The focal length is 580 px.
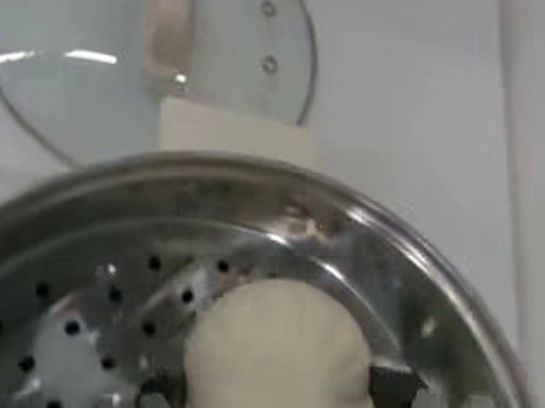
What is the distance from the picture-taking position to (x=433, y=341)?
0.899 ft

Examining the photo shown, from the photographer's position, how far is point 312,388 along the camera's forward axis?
22.4 centimetres

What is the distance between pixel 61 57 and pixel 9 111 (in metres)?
0.061

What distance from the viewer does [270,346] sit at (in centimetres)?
22.8

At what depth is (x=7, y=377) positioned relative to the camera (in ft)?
0.809

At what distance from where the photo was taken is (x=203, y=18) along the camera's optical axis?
0.518 meters

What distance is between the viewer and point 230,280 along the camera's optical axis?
10.70 inches

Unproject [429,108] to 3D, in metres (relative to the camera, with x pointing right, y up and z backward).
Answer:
(0.151, 0.091, -0.565)

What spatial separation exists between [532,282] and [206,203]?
1.289ft

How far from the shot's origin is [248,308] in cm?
23.3

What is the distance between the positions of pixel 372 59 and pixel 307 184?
33.1 cm

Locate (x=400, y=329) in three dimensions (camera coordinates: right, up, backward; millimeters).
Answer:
(62, -61, -278)

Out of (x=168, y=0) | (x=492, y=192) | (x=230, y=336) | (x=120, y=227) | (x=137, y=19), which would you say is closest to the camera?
(x=230, y=336)

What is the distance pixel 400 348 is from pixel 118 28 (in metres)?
0.354

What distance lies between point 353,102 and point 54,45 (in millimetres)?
261

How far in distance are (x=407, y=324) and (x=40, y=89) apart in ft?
1.089

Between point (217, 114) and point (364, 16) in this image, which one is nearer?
point (217, 114)

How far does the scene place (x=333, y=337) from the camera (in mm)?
232

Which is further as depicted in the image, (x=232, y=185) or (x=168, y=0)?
(x=168, y=0)

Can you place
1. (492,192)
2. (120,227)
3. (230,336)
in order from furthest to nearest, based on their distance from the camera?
(492,192)
(120,227)
(230,336)

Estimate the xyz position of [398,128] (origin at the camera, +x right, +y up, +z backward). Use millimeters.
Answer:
(117, 69, -545)

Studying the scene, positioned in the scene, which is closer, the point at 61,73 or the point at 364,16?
the point at 61,73

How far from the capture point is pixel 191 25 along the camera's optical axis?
0.506m
